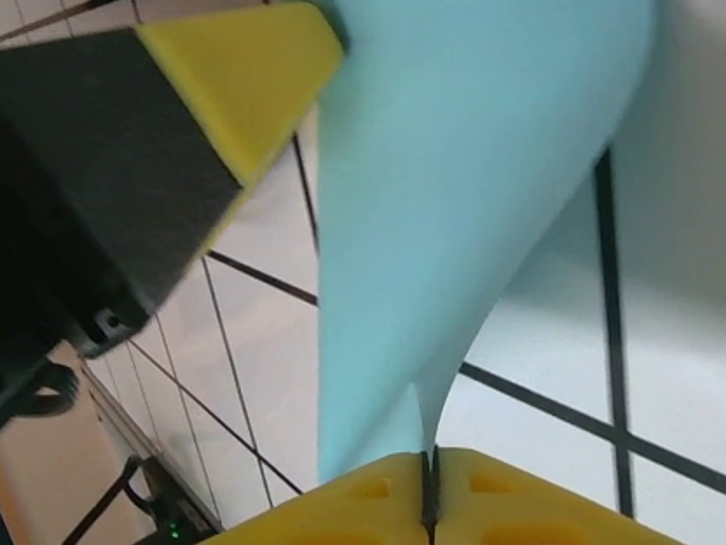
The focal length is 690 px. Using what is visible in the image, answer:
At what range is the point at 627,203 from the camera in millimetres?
105

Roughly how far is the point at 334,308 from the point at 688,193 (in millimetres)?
111

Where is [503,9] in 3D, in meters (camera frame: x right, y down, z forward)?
(0.023, -0.043, 0.110)

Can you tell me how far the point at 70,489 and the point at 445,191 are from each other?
0.723 m

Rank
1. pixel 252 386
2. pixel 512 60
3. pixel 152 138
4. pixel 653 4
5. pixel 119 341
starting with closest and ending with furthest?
pixel 653 4 → pixel 512 60 → pixel 152 138 → pixel 119 341 → pixel 252 386

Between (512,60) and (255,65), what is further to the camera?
(255,65)

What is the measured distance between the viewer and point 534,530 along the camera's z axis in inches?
2.77

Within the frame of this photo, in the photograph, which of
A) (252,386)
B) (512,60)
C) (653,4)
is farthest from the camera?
(252,386)

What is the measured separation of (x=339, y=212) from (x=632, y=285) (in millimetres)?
82

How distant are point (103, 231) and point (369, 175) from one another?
57mm

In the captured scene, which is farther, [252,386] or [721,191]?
[252,386]

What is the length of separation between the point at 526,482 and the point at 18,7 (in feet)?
1.410

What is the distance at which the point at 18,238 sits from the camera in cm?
14.6

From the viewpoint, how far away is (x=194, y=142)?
5.23 inches

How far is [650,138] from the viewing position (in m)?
0.097

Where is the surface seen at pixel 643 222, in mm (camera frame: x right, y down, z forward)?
(44, -8, 104)

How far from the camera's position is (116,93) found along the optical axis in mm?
129

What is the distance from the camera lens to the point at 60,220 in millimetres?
140

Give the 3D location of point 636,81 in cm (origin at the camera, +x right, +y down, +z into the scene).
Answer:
(3.9, -2.7, 9.5)

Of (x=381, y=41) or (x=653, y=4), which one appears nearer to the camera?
(x=653, y=4)

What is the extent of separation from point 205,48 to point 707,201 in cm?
9.3

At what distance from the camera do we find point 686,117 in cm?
9.1

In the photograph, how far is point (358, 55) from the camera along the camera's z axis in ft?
0.481
